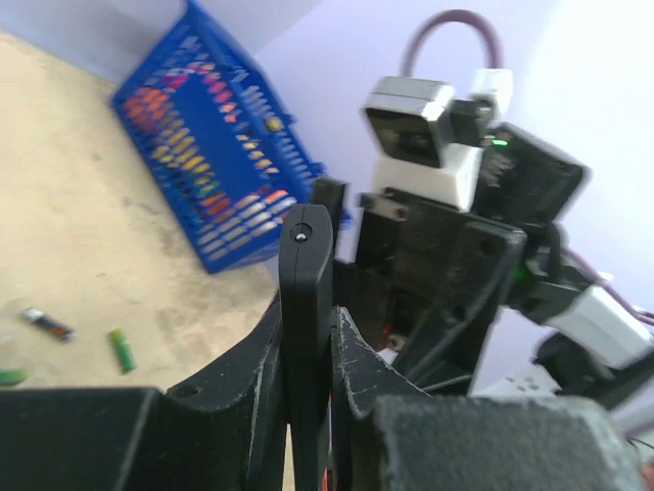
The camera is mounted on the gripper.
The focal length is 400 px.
Question: Distance from camera to the spot at pixel (261, 313): does it exceed 1500 mm?
Answer: no

Question: What's the camera's distance to the spot at pixel (507, 146), in mm?
Answer: 245 mm

Question: Is the spot at pixel (72, 300) nearer than 700 mm to the camera or not?
Answer: yes

Question: What's the depth of the spot at pixel (455, 450) in this frame, in mm?
Answer: 30 mm

Question: Need the farther of the spot at pixel (274, 285) and the spot at pixel (255, 456) from the camera.
Answer: the spot at pixel (274, 285)

